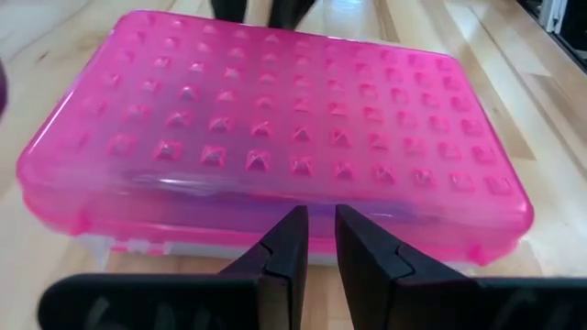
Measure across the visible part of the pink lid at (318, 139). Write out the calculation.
Actual size ≈ 19.5 cm
Edges: (47, 119), (504, 153)
Size in the image = √((504 − 47)² + (153 − 119)²) = 458 px
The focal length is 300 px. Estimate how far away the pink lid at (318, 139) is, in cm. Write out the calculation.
Distance from the camera = focal length × actual size / size in the image = 300 × 19.5 / 458 = 12.8 cm
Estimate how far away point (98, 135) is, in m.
0.112
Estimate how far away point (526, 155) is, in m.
0.241
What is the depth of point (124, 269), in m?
0.141
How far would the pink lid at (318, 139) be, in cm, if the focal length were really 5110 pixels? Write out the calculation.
Distance from the camera = focal length × actual size / size in the image = 5110 × 19.5 / 458 = 217.6 cm
